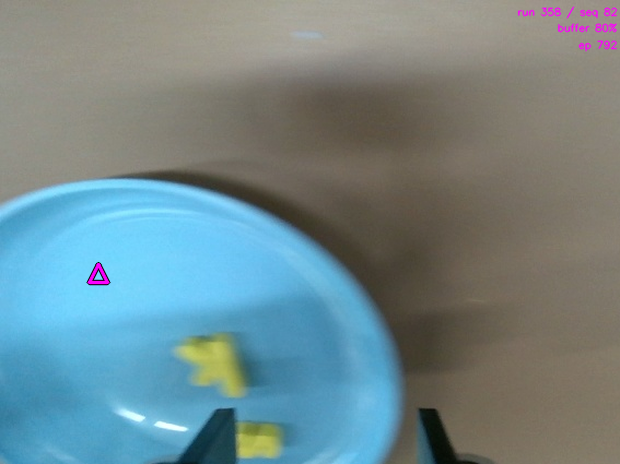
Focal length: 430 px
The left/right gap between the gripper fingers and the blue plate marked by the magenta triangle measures 9.6 cm to the left.
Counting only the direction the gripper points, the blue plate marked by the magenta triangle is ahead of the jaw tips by 1.7 cm.
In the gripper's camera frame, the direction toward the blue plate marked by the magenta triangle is up.
